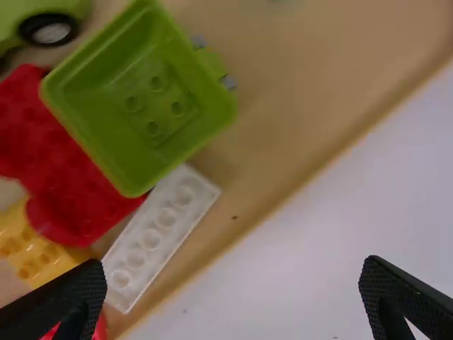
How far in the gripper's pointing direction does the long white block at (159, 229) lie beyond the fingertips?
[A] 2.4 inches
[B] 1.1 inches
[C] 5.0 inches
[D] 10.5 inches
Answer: [A]
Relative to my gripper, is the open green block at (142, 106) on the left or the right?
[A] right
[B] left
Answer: [B]
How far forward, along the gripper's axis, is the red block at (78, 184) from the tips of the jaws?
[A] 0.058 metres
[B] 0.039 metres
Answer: [A]
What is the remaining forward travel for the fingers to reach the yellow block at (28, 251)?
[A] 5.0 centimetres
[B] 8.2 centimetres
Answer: [A]
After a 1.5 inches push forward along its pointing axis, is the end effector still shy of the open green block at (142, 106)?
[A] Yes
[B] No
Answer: [A]
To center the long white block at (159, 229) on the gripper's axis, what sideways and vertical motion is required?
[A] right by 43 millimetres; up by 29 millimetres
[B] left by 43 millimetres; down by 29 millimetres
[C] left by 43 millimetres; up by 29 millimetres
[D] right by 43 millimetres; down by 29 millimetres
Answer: [B]
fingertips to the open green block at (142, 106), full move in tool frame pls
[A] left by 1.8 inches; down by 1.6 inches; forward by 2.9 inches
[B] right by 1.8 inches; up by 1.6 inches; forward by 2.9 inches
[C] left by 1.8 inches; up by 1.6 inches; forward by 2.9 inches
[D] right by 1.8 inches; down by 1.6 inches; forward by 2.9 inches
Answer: [C]
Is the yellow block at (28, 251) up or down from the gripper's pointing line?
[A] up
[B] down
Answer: [B]
